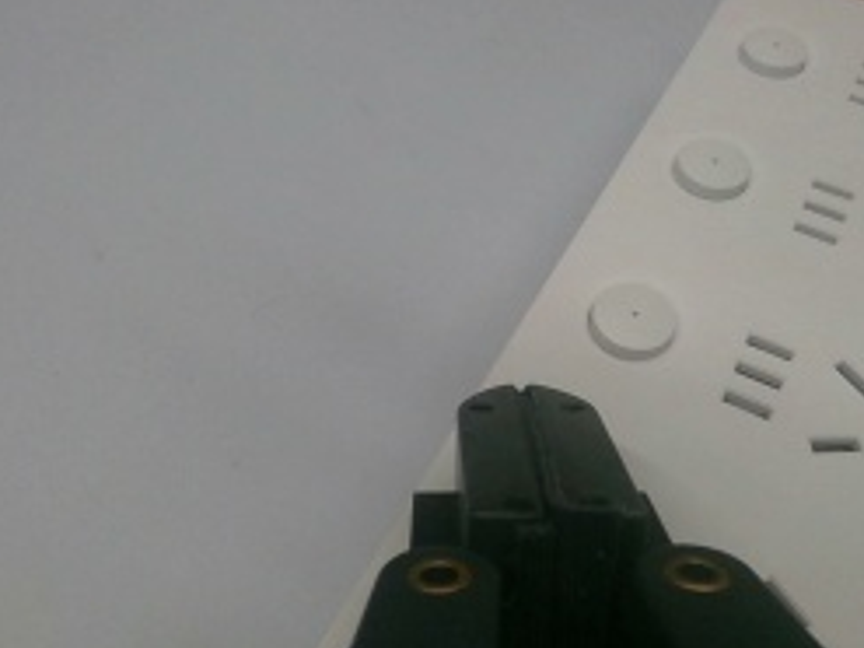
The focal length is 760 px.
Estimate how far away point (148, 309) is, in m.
0.17
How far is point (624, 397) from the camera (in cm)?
12.5
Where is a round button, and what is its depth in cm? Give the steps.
Pixel: (631, 320)
Edges: (589, 322), (676, 322)
Size in pixels = 676 - 589 = 87 px
Actual size ≈ 1.5 cm
Depth = focal length · actual size / size in pixels = 760 · 1.5 / 87 = 13.1 cm
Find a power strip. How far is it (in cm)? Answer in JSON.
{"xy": [750, 313], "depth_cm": 13.4}
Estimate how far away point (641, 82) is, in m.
0.22
